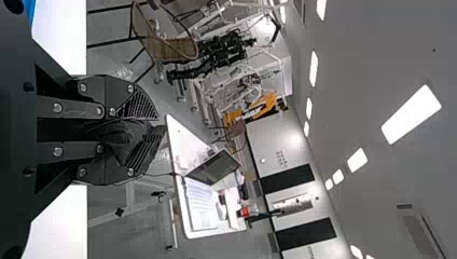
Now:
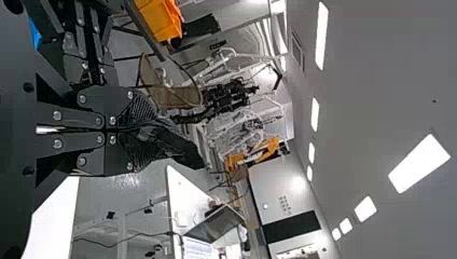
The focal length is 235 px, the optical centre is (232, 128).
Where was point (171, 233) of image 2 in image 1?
[174, 174]
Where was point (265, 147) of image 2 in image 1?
[263, 103]
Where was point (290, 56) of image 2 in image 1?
[290, 6]
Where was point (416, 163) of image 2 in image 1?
[408, 114]
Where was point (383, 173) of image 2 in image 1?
[376, 125]
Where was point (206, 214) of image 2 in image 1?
[205, 159]
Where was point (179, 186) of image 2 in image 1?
[178, 133]
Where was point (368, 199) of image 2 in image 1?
[360, 150]
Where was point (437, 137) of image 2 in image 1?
[431, 88]
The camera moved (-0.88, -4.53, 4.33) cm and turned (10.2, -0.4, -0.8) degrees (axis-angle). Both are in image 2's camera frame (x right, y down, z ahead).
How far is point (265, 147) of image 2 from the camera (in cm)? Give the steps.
In image 1: (263, 103)
Lens distortion: small
Corrected for the turn = (263, 103) rotated by (-10.2, 0.4, 0.8) degrees = (265, 145)
Parallax in y = 145 - 147 = -2 px, too small to triangulate
Estimated depth: about 642.7 cm
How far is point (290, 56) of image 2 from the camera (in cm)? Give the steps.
In image 1: (290, 6)
Lens distortion: small
Corrected for the turn = (290, 6) rotated by (-10.2, 0.4, 0.8) degrees = (289, 56)
Parallax in x = 289 - 290 = -1 px, too small to triangulate
Estimated depth: about 627.7 cm
